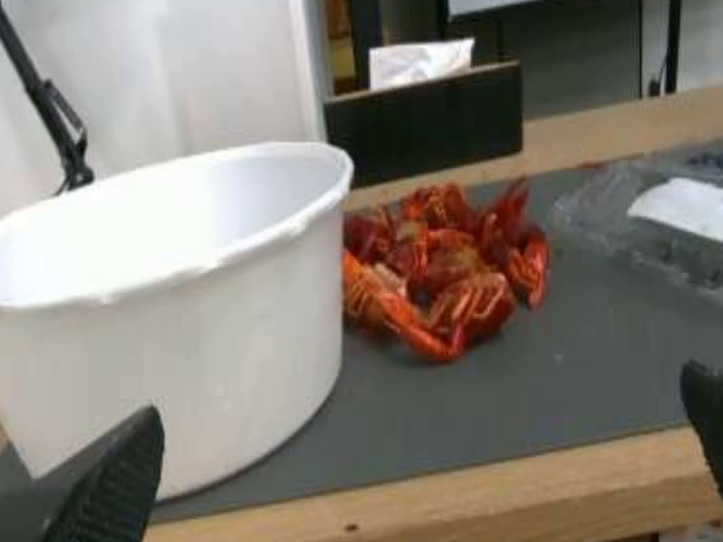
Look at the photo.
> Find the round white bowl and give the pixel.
162,300
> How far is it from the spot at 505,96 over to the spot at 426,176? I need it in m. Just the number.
0.112
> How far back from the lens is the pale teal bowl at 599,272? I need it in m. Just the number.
Not in view.
